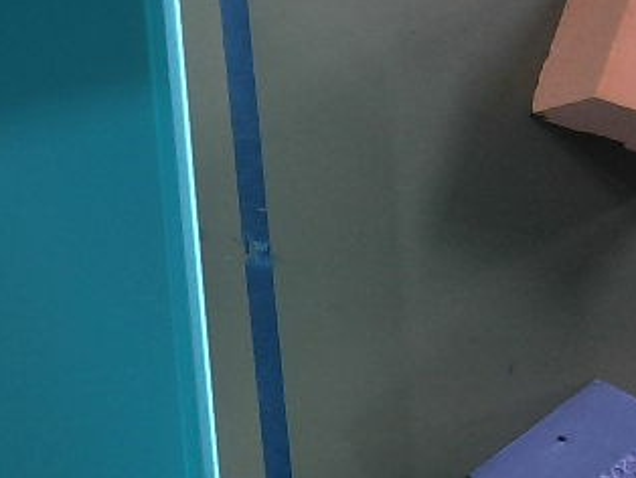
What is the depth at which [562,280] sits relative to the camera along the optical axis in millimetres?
362

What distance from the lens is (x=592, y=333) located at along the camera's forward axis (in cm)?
36.4

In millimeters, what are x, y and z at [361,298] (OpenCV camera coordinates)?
(16, 22, 352)

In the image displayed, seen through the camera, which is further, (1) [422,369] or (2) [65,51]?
(1) [422,369]

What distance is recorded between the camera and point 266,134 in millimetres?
343

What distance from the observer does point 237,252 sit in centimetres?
34.5

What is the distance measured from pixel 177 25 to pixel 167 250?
11.7 centimetres

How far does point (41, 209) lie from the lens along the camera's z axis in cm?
33.4

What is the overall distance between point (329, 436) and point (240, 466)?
3.5 centimetres

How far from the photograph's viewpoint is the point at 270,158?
344 millimetres

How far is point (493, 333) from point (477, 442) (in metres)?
0.042

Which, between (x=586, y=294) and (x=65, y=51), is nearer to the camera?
(x=65, y=51)

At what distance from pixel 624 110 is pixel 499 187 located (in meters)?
0.062

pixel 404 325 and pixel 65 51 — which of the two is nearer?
pixel 65 51

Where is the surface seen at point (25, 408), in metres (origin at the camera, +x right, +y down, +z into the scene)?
(-0.108, 0.063, 0.338)

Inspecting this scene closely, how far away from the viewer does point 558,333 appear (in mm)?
363

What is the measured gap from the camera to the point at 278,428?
0.351 metres

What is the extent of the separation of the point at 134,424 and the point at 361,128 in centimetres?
13.7

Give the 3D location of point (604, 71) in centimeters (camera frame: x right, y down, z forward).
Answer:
(8.6, -5.0, 30.0)

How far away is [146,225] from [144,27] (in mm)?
71

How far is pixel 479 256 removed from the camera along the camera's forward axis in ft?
1.171
